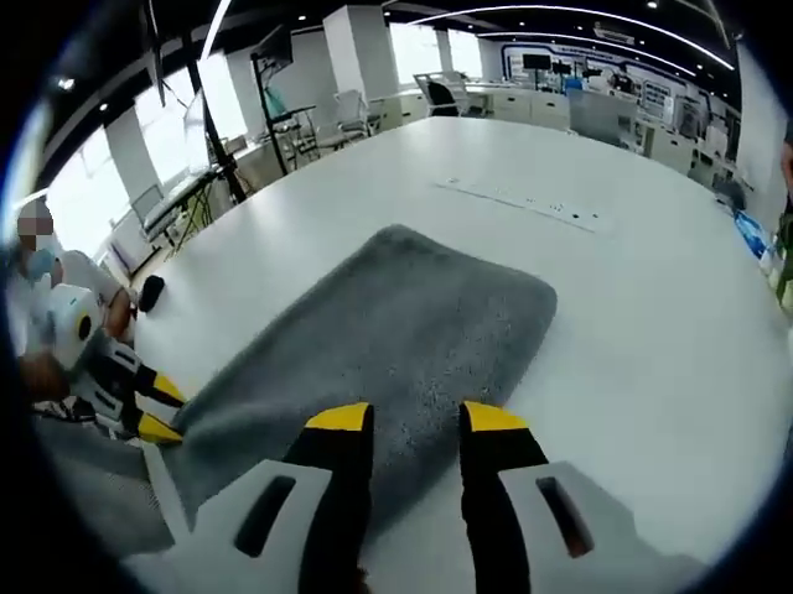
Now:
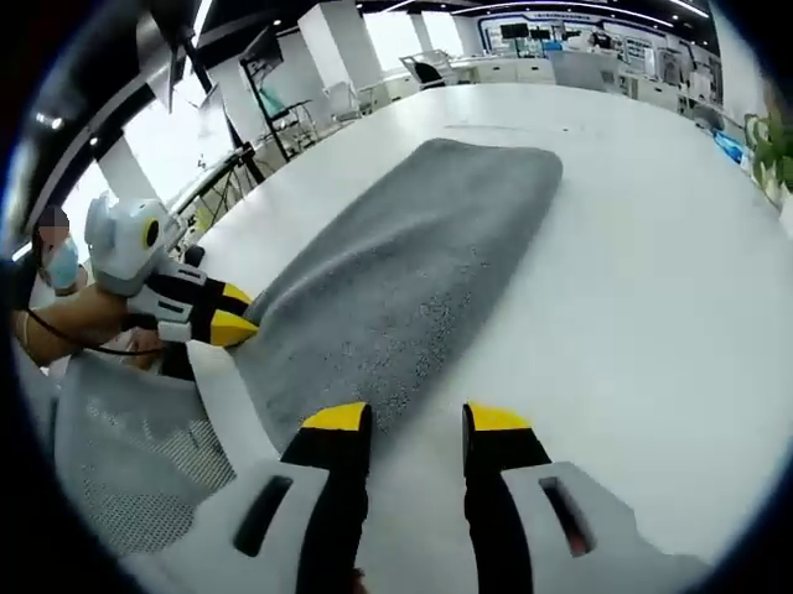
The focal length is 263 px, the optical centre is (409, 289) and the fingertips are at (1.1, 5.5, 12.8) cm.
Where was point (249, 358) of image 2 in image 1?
[177, 472]
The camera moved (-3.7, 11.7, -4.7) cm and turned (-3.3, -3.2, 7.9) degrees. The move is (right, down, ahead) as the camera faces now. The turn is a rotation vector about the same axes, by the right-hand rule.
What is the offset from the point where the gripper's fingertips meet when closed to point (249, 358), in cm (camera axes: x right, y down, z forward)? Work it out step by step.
In image 1: (177, 472)
Lens distortion: too large to triangulate
Estimated depth ≈ 18.1 cm
Right of the camera ≈ -13.1 cm
Down from the camera ≈ 5.7 cm
Offset = (right, down, depth) - fingertips = (-13.1, 5.7, 18.1) - (1.1, 5.5, 12.8) = (-14.2, 0.2, 5.3) cm
Between the fingers? no
